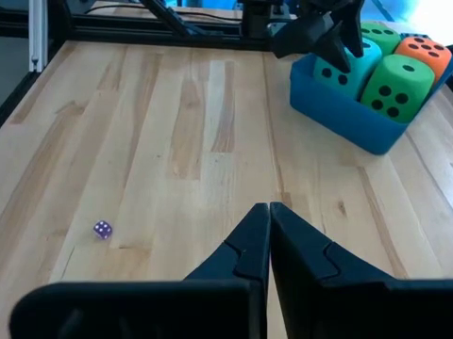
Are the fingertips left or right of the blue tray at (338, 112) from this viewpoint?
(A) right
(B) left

(B) left

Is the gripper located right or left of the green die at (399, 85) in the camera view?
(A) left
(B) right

(A) left

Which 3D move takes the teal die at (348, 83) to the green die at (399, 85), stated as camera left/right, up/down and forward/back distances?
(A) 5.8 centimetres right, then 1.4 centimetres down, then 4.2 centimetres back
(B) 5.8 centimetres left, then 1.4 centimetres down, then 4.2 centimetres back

(A) 5.8 centimetres right, then 1.4 centimetres down, then 4.2 centimetres back

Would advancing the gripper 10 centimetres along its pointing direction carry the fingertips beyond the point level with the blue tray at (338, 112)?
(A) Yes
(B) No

(B) No

